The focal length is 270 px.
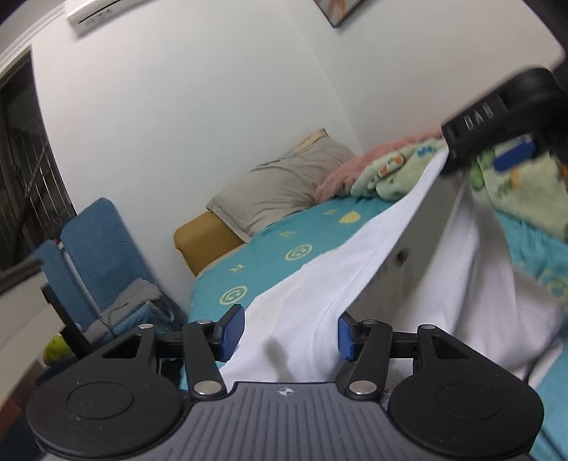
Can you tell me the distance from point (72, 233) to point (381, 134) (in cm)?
163.1

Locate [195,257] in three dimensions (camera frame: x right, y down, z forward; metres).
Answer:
(-0.387, 0.043, 1.078)

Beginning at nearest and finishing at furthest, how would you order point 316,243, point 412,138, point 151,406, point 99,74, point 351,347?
point 151,406 < point 351,347 < point 316,243 < point 412,138 < point 99,74

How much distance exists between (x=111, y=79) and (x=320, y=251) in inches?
53.54

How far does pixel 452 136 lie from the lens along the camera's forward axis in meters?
0.123

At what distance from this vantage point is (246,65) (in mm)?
1123

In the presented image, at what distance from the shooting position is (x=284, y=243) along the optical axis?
79.3 cm

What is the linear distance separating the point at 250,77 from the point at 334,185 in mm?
756

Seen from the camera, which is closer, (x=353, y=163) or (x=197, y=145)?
(x=353, y=163)

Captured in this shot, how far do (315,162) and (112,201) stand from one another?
0.991m

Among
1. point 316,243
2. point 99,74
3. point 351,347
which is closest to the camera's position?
point 351,347

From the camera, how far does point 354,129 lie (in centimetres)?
134.8

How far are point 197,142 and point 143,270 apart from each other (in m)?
0.663

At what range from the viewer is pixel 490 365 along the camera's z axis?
0.188ft

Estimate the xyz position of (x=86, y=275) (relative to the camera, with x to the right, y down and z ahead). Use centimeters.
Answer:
(-98.6, 13.9, 102.0)

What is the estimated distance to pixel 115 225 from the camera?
1072 mm

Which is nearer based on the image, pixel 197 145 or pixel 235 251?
pixel 235 251

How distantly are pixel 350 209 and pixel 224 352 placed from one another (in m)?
0.782

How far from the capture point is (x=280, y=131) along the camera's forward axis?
1.237 meters

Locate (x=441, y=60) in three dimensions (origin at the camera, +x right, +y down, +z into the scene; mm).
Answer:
(536, -652, 624)

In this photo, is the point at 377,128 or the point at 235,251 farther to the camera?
the point at 377,128

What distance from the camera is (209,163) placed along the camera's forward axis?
1.170 meters

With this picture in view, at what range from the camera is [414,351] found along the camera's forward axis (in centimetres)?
8.6
